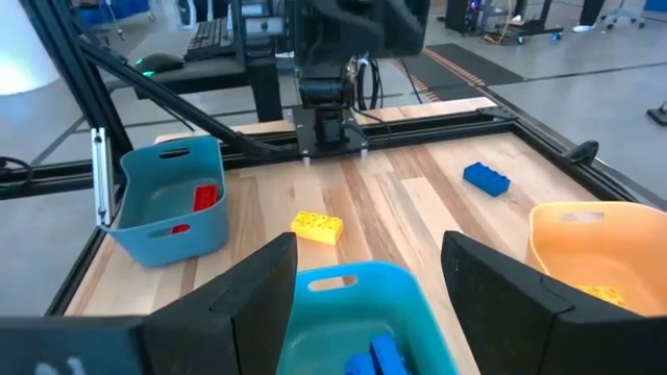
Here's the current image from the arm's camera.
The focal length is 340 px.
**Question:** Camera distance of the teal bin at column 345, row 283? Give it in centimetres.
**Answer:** 34.2 cm

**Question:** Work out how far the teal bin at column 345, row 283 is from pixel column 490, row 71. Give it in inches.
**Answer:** 152.1 in

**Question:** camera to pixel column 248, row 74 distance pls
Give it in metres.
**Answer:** 0.923 m

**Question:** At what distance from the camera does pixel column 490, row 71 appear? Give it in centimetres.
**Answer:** 356.8 cm

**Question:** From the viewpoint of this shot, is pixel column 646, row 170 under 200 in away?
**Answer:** yes

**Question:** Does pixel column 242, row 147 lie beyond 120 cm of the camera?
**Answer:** no

